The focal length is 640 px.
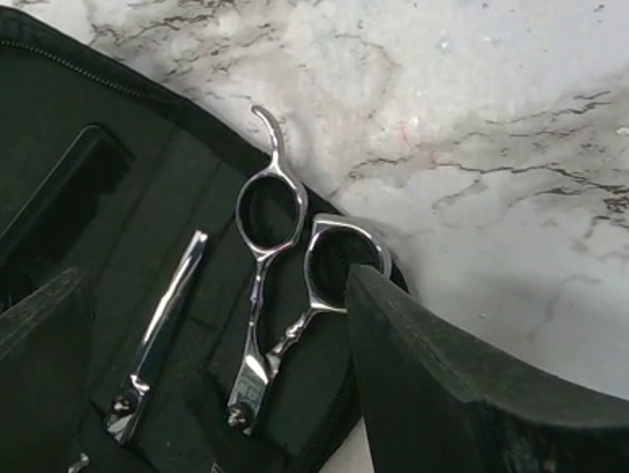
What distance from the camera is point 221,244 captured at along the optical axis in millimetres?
216

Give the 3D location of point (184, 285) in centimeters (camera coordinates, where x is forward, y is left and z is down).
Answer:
(22.1, 4.6, 1.7)

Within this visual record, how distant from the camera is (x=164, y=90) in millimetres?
210

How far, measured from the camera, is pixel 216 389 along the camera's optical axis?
0.708 feet

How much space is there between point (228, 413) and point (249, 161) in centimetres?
8.2

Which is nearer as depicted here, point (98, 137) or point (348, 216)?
point (348, 216)

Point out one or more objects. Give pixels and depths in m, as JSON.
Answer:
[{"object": "scissors", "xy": [251, 377], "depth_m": 0.206}, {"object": "comb", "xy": [38, 218], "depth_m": 0.236}]

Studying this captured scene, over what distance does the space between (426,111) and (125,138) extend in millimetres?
105

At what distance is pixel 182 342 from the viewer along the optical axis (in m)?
0.224

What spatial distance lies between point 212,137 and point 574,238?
0.372ft

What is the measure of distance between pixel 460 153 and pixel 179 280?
0.103 m

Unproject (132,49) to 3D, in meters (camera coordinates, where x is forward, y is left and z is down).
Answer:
(0.234, 0.069, -0.071)

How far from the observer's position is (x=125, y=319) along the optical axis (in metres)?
0.237

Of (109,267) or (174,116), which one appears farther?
(109,267)

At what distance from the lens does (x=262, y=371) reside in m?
0.204

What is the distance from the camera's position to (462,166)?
18.3 centimetres

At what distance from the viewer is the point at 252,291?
20.6 centimetres

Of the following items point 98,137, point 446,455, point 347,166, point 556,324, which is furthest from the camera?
point 98,137
